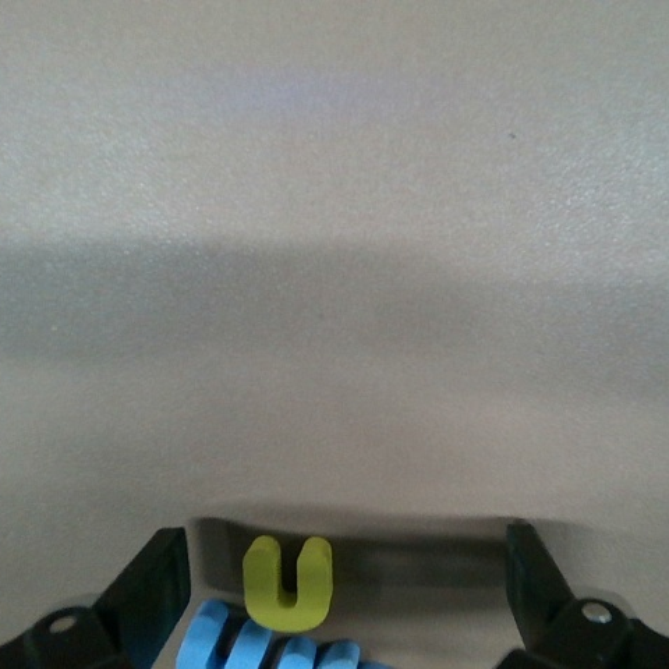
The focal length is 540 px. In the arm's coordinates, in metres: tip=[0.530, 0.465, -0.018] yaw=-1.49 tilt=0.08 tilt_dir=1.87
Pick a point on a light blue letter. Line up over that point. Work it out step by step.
Light blue letter: at (262, 648)
Spot straight below the gripper: (347, 533)
Gap right in the image ~ -0.021 m
Gap up in the image ~ -0.024 m
Image right, in the arm's axes = (cos(yaw), sin(yaw)) = (cos(-1.49), sin(-1.49)) = (0.081, -0.997)
Image up, in the arm's axes = (-sin(yaw), cos(yaw)) = (0.997, 0.081)
Move = gap right * image right + gap up * image up = -0.021 * (0.081, -0.997) + (-0.024) * (0.997, 0.081) = (-0.026, 0.019) m
Target = tip + move = (0.530, 0.465) + (-0.026, 0.019) = (0.504, 0.484) m
Length of the move = sqrt((-0.026)**2 + 0.019**2) = 0.032 m
Lined up to begin with (within 0.02 m)? 0.032 >= 0.02, so no
